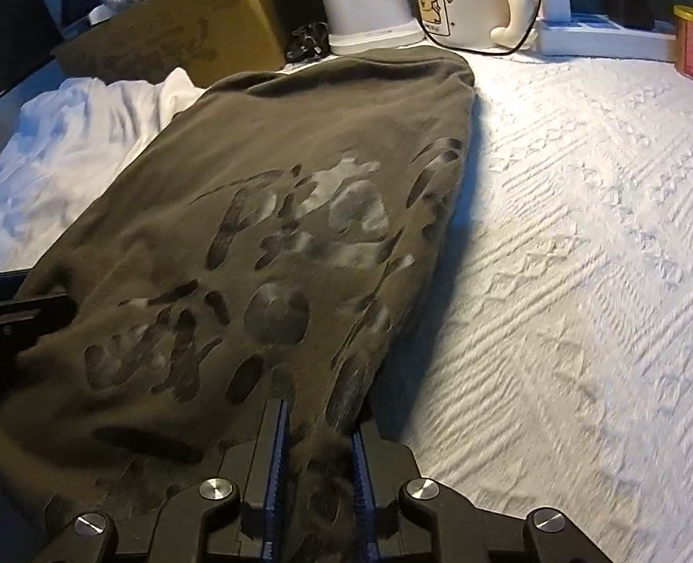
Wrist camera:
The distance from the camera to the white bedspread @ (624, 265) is 141 mm.
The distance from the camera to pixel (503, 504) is 100 mm.
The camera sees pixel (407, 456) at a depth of 91 mm.
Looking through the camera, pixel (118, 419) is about 125 mm away.
